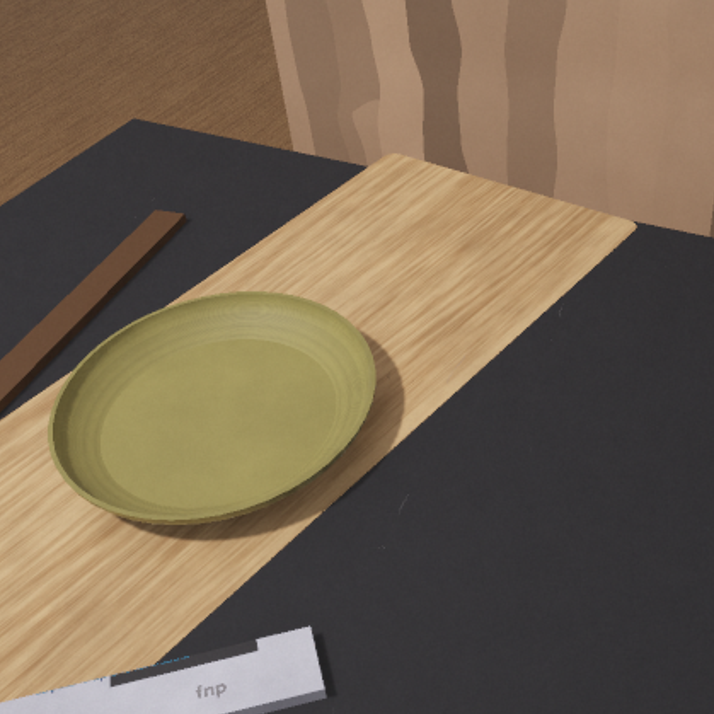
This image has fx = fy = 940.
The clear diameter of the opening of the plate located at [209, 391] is 18.6 centimeters.
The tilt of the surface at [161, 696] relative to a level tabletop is 0 deg.
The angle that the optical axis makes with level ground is 40 deg.
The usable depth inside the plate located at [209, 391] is 2.0 centimeters.
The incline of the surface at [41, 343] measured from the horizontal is 1 deg.
